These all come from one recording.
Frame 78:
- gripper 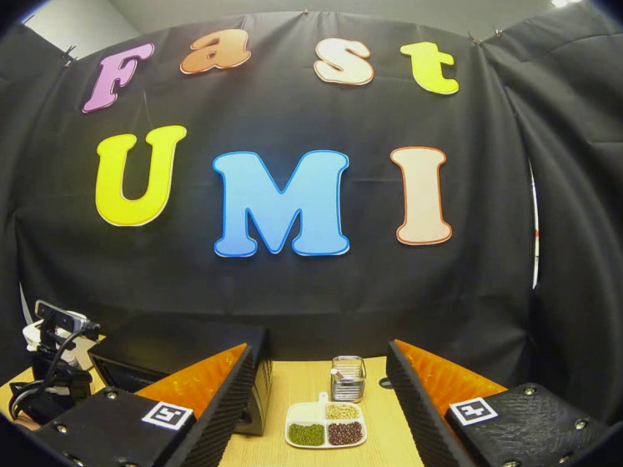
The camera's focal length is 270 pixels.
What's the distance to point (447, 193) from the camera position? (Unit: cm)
74.5 cm.
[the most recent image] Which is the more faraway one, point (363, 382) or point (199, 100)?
Point (199, 100).
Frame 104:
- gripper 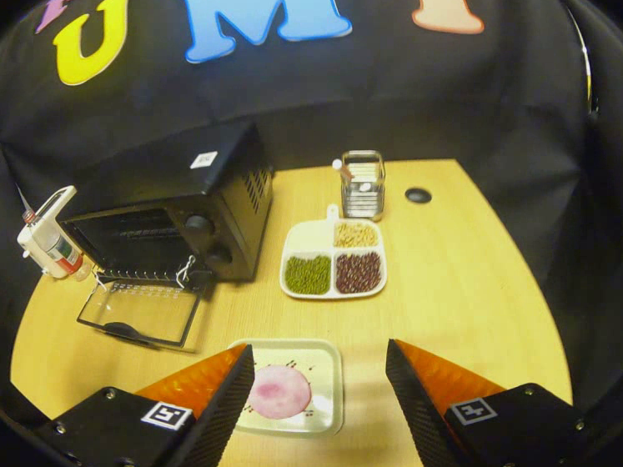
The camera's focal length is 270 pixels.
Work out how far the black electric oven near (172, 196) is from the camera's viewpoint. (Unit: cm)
28.8 cm.
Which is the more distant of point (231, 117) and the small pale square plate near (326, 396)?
Point (231, 117).
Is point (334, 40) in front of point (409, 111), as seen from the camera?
Yes.
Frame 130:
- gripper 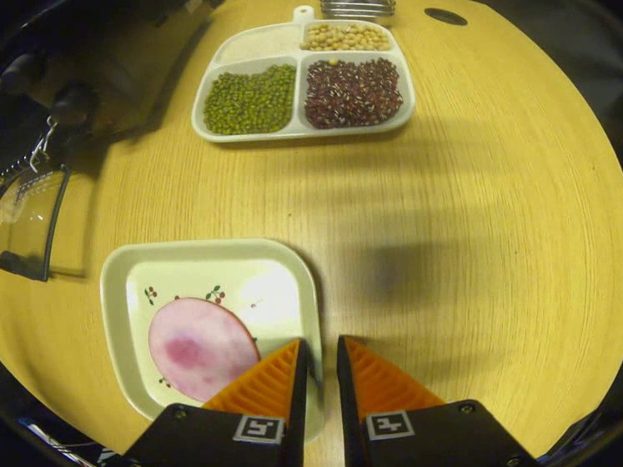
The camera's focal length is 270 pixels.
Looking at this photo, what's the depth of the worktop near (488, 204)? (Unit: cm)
16.1 cm.
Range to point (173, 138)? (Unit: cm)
19.9 cm.
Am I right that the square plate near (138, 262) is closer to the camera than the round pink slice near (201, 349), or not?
No.
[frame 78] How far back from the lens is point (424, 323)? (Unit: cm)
72.8 cm.
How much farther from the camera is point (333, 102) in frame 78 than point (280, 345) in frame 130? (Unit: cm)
58.8 cm.
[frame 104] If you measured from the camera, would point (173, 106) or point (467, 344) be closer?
Point (467, 344).
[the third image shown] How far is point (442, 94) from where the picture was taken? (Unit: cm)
18.1 cm.
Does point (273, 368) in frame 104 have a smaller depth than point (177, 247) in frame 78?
Yes.
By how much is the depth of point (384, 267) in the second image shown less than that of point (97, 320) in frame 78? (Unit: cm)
20.4 cm.
